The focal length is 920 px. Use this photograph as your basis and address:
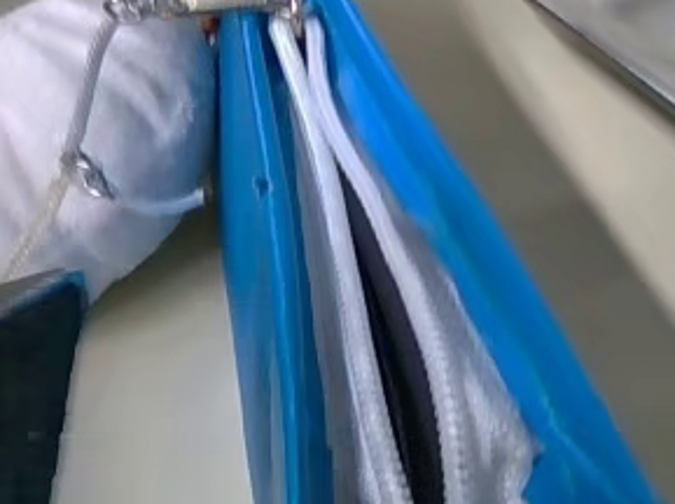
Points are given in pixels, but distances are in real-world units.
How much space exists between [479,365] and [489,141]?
0.148m

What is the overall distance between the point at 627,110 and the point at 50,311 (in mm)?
174

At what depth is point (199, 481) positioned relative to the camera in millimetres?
163

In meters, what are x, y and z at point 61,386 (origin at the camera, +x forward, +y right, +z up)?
(0.096, -0.029, -0.014)

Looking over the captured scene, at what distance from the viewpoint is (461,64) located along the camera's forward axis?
0.248m

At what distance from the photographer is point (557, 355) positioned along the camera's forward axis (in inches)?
3.00

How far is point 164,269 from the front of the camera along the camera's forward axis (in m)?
0.205

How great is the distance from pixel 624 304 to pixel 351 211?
0.316 ft

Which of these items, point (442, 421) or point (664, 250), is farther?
point (664, 250)

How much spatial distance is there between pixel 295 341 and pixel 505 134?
0.139 meters

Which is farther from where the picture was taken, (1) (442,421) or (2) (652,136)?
(2) (652,136)

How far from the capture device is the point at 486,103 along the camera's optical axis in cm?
23.5

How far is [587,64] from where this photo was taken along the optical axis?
24.5 centimetres

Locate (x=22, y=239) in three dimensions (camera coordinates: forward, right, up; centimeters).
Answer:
(16.9, -5.9, 0.2)

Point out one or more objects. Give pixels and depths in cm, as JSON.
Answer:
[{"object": "zipper", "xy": [381, 458], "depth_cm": 8.5}]

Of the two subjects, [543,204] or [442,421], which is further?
[543,204]

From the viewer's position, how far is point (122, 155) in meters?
0.175

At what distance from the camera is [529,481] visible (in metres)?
0.075
